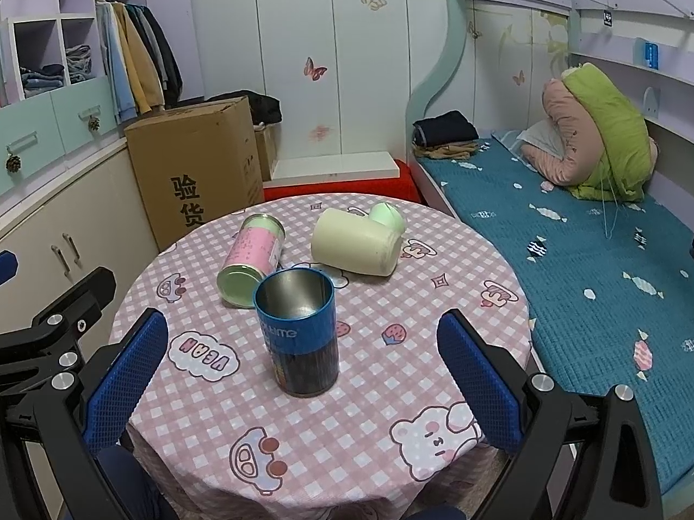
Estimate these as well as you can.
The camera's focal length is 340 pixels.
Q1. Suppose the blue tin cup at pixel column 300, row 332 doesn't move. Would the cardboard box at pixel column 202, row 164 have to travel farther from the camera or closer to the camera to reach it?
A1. closer

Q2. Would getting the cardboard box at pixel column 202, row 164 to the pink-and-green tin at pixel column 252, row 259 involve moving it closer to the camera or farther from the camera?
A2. closer

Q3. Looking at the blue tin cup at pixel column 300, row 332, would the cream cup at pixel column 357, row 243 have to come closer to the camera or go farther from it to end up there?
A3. closer

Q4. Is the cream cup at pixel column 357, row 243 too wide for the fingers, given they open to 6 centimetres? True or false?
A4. true

